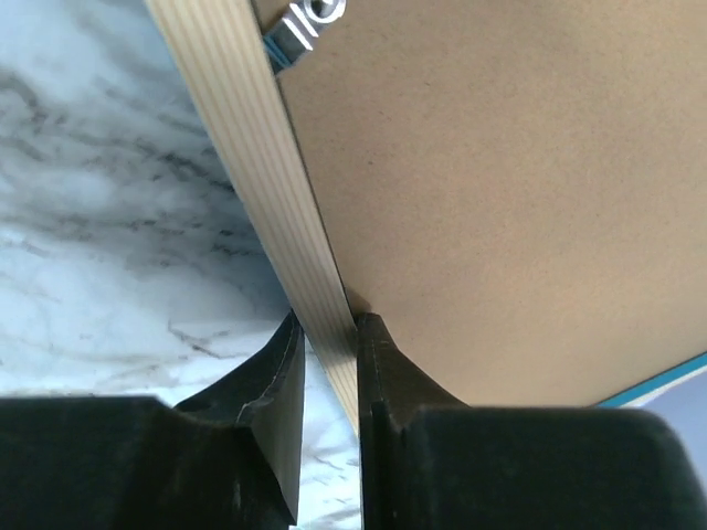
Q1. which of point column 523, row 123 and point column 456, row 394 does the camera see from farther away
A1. It's point column 456, row 394.

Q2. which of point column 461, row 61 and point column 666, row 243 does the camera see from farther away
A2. It's point column 666, row 243.

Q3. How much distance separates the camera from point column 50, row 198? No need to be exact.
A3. 10cm, roughly.

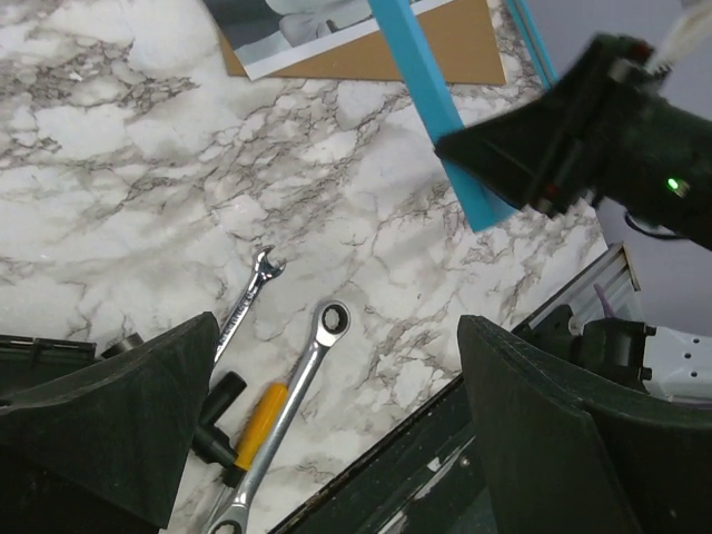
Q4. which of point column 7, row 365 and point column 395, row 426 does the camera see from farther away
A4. It's point column 395, row 426.

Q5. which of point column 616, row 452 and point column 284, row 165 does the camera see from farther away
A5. It's point column 284, row 165.

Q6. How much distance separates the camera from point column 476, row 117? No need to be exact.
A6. 58cm, roughly.

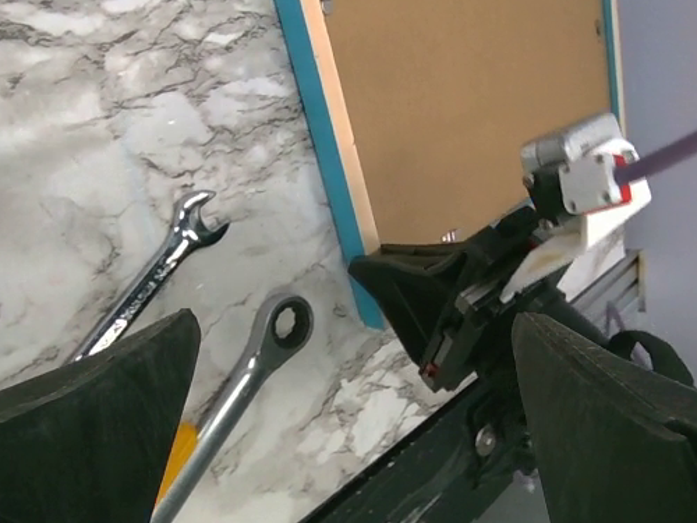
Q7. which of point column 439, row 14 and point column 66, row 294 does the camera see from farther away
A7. It's point column 439, row 14.

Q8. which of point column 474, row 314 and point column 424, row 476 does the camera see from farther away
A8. It's point column 424, row 476.

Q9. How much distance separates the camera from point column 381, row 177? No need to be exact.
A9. 36cm, roughly.

